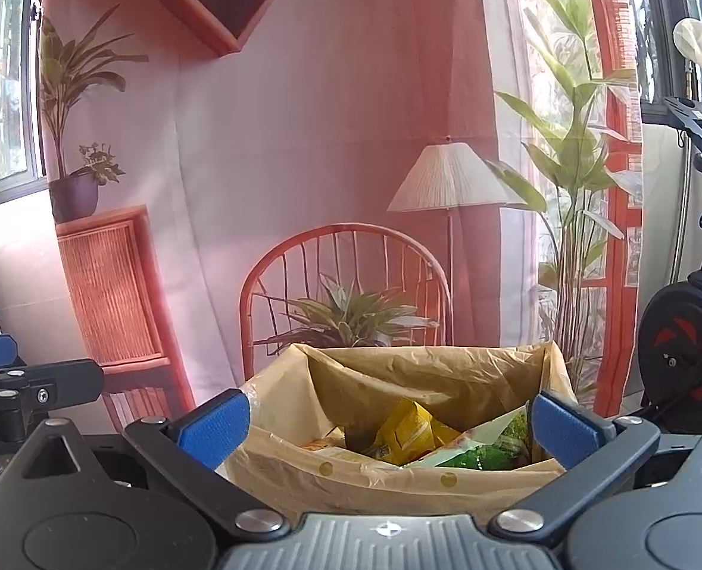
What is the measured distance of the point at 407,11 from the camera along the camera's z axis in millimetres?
678

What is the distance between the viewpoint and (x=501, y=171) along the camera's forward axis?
2.586 ft

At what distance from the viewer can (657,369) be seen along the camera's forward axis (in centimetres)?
111.2

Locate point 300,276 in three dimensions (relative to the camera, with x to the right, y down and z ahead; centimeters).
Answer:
(-9.1, -1.6, 79.3)

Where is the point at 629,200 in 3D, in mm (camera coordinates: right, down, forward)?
(622, -194, 846)

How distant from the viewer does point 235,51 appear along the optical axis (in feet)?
2.181

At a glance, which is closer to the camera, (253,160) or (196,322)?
(253,160)

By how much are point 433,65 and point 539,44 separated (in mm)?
237

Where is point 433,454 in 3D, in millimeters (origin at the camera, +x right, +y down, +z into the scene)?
(71, 151, 369)

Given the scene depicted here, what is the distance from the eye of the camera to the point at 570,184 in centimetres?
81.7

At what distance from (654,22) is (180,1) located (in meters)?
1.570

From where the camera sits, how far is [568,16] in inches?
28.07

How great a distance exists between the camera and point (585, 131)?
78.7cm

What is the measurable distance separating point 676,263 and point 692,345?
14.65 inches

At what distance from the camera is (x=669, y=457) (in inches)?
2.63

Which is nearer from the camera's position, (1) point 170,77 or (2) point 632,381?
(1) point 170,77

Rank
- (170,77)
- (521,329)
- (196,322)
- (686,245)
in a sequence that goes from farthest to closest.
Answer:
(686,245) > (521,329) > (196,322) > (170,77)

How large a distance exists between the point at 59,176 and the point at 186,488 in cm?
82.5

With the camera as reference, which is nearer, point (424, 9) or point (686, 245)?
point (424, 9)

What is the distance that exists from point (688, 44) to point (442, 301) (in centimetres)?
125.4

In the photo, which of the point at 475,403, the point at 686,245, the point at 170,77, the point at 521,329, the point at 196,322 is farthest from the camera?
the point at 686,245

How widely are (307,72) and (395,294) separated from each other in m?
0.433

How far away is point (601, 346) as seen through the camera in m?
0.939
